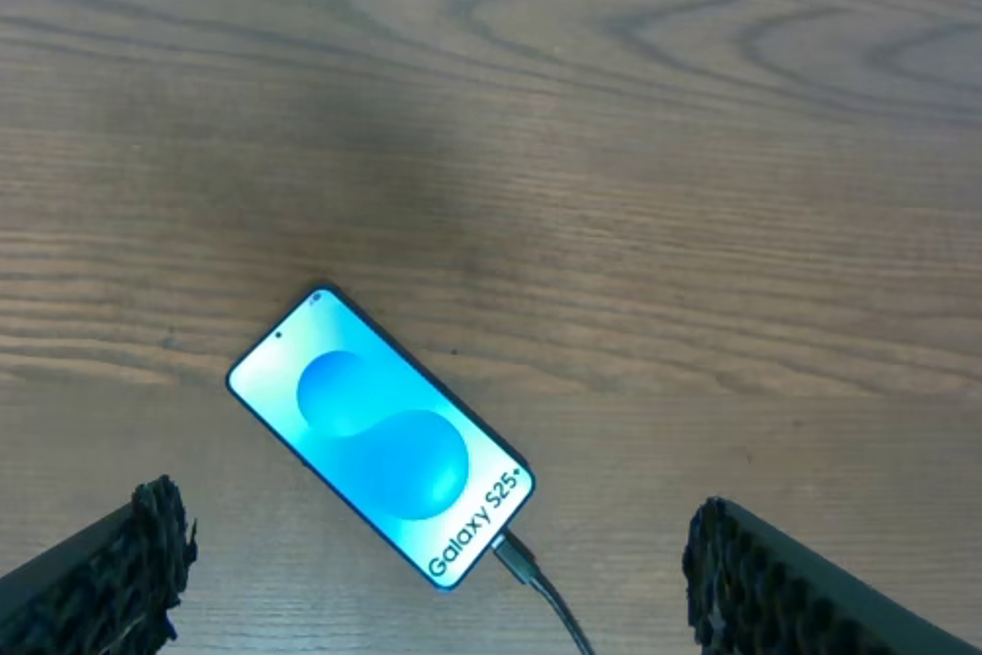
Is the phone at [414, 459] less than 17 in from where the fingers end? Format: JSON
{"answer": true}
